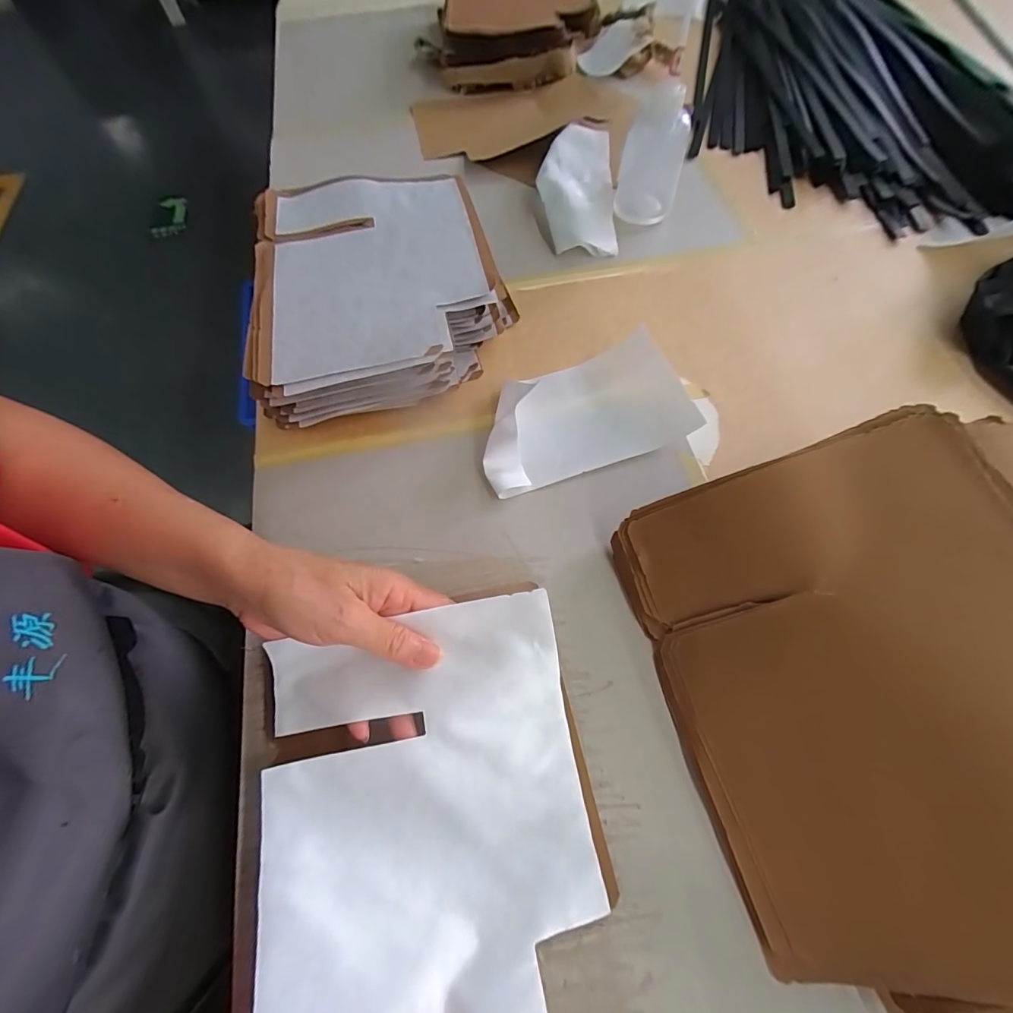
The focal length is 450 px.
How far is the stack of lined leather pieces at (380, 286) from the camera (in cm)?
41.6
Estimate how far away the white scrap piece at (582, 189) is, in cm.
51.3
